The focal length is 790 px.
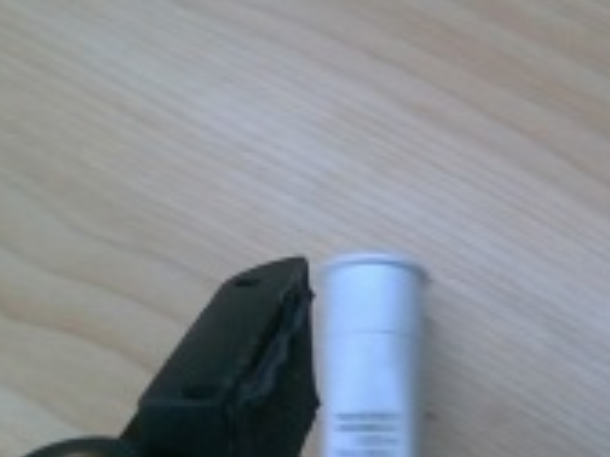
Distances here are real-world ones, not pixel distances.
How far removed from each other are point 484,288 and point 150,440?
0.460ft

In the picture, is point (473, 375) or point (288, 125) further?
point (288, 125)

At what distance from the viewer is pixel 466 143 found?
22.1 centimetres

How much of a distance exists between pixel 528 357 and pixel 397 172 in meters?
0.06

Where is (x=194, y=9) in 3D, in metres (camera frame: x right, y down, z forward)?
(-0.033, -0.068, 0.257)

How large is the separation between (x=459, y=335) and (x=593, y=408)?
1.47 inches

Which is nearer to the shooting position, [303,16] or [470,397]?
[470,397]

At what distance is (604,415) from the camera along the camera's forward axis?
17.9 cm

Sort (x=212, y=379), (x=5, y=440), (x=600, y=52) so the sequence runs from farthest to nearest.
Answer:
1. (x=600, y=52)
2. (x=5, y=440)
3. (x=212, y=379)

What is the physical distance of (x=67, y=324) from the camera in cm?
21.0

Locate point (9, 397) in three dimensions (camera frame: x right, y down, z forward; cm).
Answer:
(-6.9, 4.1, 20.2)

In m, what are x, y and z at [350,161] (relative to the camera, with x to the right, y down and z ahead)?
(0.013, -0.019, 0.223)

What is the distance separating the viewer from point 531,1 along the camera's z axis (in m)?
0.24

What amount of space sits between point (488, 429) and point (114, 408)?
89mm

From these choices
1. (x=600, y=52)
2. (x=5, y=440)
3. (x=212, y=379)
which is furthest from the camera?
(x=600, y=52)

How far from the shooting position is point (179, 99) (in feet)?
0.79

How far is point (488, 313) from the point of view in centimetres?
19.6

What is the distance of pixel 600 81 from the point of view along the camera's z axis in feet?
0.74

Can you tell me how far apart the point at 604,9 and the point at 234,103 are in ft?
0.39

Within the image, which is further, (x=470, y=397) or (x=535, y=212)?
(x=535, y=212)

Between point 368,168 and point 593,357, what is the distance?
8.0 centimetres

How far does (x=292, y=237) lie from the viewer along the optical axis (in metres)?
0.21

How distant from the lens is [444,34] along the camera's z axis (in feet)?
0.79
